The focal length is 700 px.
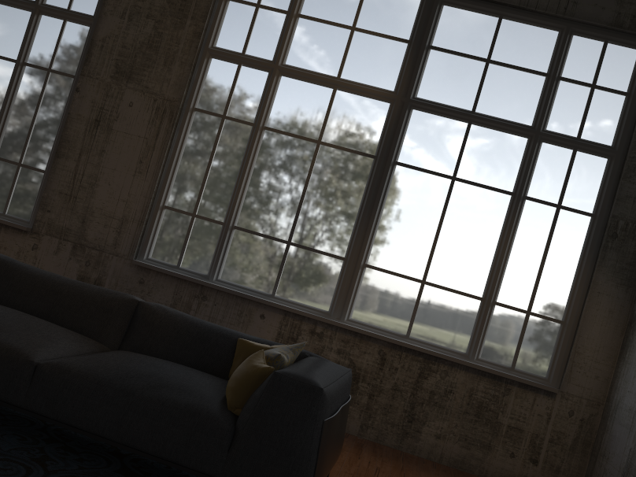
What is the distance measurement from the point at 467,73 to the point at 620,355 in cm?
298

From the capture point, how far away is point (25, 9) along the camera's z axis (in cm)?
748

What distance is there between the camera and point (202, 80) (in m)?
7.13

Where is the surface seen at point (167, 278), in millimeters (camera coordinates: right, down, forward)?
(-1492, 394, 6900)

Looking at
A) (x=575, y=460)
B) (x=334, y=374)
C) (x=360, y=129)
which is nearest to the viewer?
(x=334, y=374)

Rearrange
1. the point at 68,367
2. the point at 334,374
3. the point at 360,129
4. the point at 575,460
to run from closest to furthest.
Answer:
the point at 68,367
the point at 334,374
the point at 575,460
the point at 360,129

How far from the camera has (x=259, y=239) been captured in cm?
689

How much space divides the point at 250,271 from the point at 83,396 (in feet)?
11.6

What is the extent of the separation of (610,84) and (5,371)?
18.8 feet

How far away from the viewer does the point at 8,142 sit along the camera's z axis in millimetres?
7356

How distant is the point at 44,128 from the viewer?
24.0 ft

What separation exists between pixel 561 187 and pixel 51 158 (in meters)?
5.09

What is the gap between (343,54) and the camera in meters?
6.97

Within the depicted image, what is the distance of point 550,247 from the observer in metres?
6.51

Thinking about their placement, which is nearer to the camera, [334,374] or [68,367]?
[68,367]

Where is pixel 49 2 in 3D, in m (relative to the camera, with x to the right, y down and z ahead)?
(-2.83, -2.49, 7.45)

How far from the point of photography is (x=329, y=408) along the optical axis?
3378 mm

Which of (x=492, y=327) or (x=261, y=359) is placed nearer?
(x=261, y=359)

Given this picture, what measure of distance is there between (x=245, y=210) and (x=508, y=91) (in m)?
2.79

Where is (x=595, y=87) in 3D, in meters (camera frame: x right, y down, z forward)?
(2.61, -1.42, 6.60)

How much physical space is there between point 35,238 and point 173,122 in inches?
72.7

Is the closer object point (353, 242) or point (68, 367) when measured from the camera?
point (68, 367)

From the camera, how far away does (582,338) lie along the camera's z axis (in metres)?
6.32
